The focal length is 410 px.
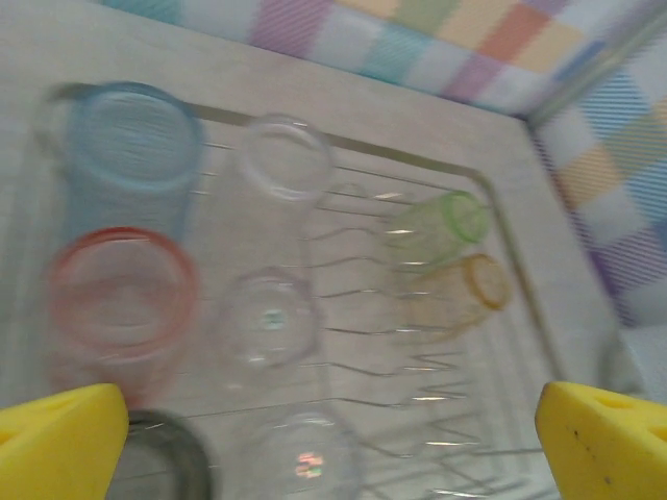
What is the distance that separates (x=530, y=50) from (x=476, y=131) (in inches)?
6.15

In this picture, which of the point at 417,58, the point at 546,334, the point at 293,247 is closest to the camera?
the point at 293,247

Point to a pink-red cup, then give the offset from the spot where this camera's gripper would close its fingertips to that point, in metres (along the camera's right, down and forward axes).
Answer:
[123,292], offset (-0.087, -0.018, 0.079)

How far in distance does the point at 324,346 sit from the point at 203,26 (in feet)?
1.367

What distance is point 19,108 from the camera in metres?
0.351

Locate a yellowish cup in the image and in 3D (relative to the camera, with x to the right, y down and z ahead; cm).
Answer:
(463, 286), at (12.3, 3.2, 37.0)

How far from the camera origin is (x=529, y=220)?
2.148ft

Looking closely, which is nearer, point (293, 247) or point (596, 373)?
point (293, 247)

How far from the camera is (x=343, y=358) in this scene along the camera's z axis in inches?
15.30

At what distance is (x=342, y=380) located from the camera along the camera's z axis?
0.379 meters

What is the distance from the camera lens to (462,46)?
2.080ft

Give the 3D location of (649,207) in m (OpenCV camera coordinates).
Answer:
(0.538, -0.073, 0.675)

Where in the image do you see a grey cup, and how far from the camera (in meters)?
(156, 465), 0.283 meters

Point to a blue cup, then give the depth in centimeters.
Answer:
[137,141], 20.5 centimeters

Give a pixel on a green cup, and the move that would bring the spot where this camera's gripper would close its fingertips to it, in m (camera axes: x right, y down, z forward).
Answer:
(443,224), offset (0.110, -0.061, 0.297)

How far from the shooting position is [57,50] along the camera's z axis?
394 millimetres

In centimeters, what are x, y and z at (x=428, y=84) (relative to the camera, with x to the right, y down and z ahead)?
(17.2, -28.3, 69.1)

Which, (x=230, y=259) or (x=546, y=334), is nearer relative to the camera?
(x=230, y=259)

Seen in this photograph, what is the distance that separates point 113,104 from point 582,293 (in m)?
0.674

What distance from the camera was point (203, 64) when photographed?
476mm

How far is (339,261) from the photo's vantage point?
43.8cm

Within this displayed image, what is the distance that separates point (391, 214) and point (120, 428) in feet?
1.460
